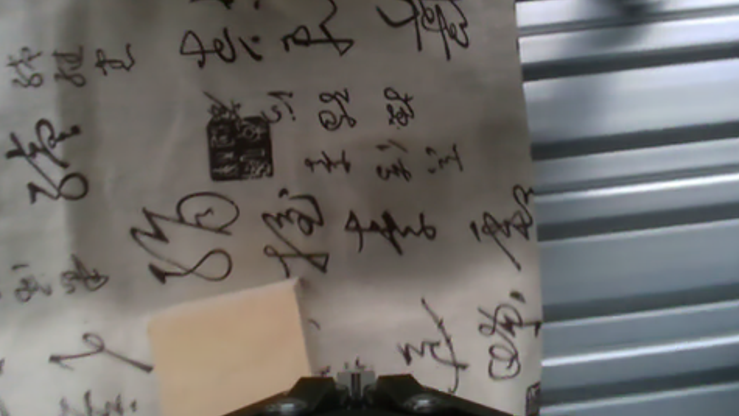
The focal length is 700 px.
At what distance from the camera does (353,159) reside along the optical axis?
34.5 cm

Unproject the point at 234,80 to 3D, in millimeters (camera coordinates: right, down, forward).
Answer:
(-66, -63, 344)

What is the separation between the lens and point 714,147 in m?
0.354

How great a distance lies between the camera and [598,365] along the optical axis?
1.143 feet

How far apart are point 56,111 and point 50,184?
0.035 metres

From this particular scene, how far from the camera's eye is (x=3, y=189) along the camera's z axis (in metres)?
0.334

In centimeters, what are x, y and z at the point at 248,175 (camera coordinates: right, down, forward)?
(-5.9, -1.6, 34.3)

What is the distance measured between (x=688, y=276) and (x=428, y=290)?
13.0cm

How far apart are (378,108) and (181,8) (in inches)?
4.25

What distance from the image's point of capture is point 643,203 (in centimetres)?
35.2

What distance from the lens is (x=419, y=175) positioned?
1.138 ft

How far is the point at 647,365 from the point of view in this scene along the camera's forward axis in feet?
1.147

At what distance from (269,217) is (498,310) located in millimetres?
120

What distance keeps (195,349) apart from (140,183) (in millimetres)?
97

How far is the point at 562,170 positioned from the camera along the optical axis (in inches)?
13.79

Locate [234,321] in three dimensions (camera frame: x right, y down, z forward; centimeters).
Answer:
(-5.5, 4.6, 28.5)

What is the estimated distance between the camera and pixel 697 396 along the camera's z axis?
350 mm

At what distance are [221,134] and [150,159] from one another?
36 millimetres
